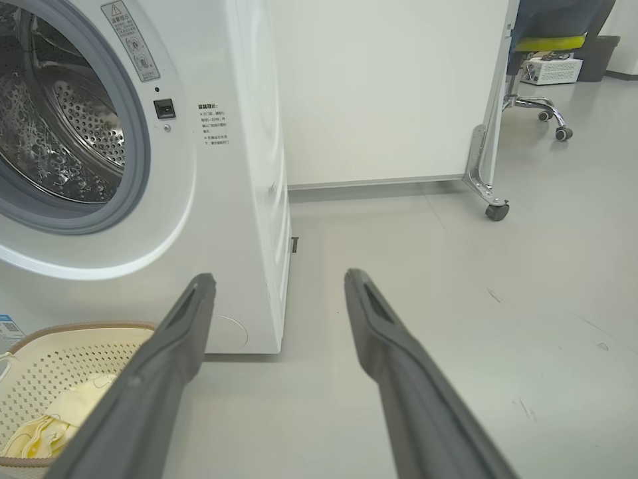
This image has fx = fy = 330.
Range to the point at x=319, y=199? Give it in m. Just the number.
1.154
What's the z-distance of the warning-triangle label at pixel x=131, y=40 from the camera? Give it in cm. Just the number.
32.3
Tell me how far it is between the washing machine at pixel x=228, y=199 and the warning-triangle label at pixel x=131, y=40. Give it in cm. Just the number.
19.9
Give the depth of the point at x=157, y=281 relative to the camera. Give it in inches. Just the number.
19.4
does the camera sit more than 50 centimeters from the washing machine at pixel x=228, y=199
No.
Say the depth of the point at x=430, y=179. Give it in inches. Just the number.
43.5
